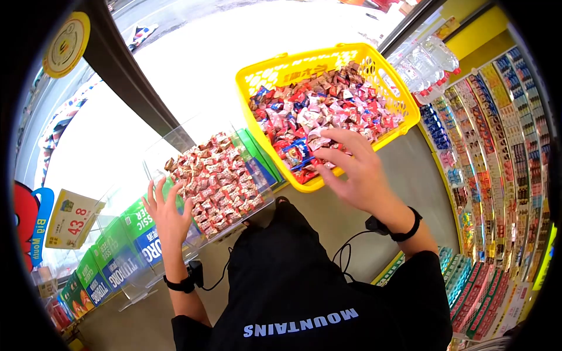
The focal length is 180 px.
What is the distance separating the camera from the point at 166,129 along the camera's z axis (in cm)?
41.1

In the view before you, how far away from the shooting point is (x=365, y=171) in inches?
8.88

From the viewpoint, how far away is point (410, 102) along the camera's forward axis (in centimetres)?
41.6

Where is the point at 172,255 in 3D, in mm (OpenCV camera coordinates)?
(-239, 153, 294)

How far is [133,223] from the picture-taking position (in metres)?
0.44

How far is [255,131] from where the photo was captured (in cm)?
32.9

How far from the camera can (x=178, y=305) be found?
11.09 inches

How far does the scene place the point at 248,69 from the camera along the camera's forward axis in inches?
12.85

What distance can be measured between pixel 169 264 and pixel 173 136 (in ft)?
1.32

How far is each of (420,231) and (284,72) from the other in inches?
19.20

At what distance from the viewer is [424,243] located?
27.4 centimetres

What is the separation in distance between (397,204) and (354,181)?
9.8 centimetres

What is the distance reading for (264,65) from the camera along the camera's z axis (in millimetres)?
342

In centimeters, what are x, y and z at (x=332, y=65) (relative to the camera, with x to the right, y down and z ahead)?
(14.0, -36.7, 46.8)

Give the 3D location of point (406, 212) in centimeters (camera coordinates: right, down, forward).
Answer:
(20.9, 5.4, 26.4)
